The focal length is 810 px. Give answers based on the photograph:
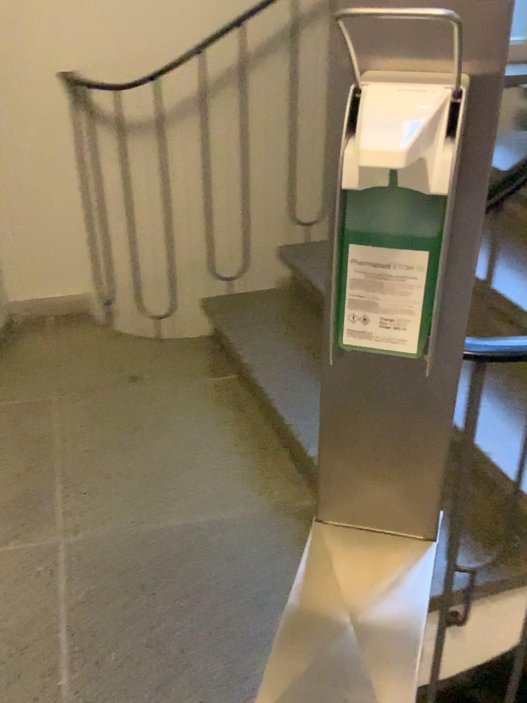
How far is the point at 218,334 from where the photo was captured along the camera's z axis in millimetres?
2851

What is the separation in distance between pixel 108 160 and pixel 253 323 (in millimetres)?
844

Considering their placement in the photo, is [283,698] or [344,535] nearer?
[283,698]

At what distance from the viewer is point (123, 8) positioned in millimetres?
2822

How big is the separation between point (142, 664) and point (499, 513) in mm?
868

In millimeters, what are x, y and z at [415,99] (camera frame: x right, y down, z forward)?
(111, -183, 596)

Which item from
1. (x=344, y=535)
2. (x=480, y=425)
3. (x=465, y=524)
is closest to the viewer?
(x=344, y=535)

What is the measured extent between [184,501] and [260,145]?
1.53 m

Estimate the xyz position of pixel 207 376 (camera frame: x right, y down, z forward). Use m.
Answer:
(-0.20, 0.09, 2.80)

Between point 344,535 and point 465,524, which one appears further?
point 465,524

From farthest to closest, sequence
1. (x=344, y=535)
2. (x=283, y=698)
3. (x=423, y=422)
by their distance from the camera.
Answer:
(x=344, y=535) → (x=423, y=422) → (x=283, y=698)

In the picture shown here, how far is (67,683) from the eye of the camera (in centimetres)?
166

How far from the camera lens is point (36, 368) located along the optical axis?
2.87m

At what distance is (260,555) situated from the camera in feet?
6.66

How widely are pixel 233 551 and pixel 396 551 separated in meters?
1.25

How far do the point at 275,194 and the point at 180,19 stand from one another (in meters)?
0.72

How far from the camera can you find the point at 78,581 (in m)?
1.93

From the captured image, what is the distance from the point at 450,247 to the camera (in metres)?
0.69

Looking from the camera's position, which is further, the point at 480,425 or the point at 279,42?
the point at 279,42

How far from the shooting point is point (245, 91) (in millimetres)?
3027

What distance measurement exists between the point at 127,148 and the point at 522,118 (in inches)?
58.1

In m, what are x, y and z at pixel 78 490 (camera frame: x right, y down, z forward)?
(-0.52, 0.39, 2.25)

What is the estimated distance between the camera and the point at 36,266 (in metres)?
3.13
